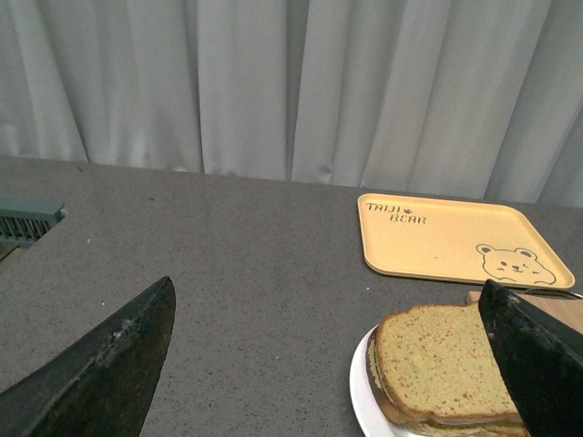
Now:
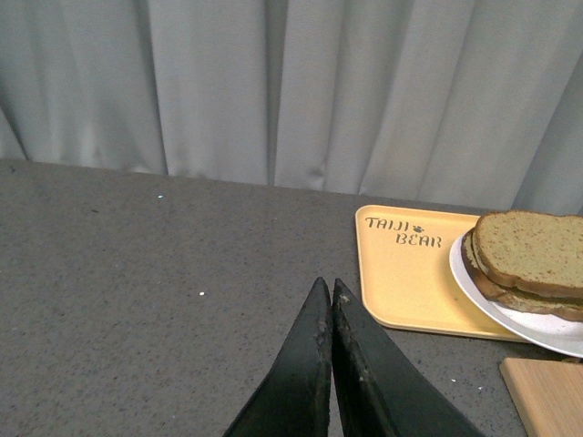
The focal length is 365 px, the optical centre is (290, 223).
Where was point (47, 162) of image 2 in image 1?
[105, 164]
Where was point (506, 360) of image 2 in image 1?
[470, 293]
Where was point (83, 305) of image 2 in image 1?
[156, 260]
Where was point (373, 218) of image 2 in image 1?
[371, 204]
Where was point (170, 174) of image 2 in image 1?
[206, 173]
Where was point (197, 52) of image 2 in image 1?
[234, 75]
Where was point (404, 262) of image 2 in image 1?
[396, 234]
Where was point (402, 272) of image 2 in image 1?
[394, 240]
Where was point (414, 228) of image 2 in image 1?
[405, 210]
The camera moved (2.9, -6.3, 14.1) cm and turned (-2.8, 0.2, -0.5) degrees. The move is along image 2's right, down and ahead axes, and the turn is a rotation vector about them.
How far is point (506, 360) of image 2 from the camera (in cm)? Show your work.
Match in image 1: (470, 293)
Lens distortion: small
With the camera's turn undone = (470, 293) rotated by (2.8, -0.2, 0.5) degrees = (466, 276)
Disparity in y = 276 - 360 = -84 px
Pixels from centre = 276 - 223 = 53 px
Depth = (focal length · move down - pixels from centre · move ahead) / disparity = (365 · (-6.3) - 53 · 14.1) / (-84) = (-2299.5 - 747.3) / (-84) = -3046.8 / (-84) = 36.3 cm
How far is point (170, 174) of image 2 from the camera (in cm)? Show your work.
Match in image 1: (206, 173)
Lens distortion: small
With the camera's turn undone = (206, 173) rotated by (2.8, -0.2, 0.5) degrees = (205, 154)
Disparity in x = 205 - 170 = 35 px
Pixels from centre = 205 - 290 = -85 px
Depth = (focal length · move right - pixels from centre · move ahead) / disparity = (365 · 2.9 - (-85) · 14.1) / 35 = (1058.5 - (-1198.5)) / 35 = 2257 / 35 = 64.5 cm
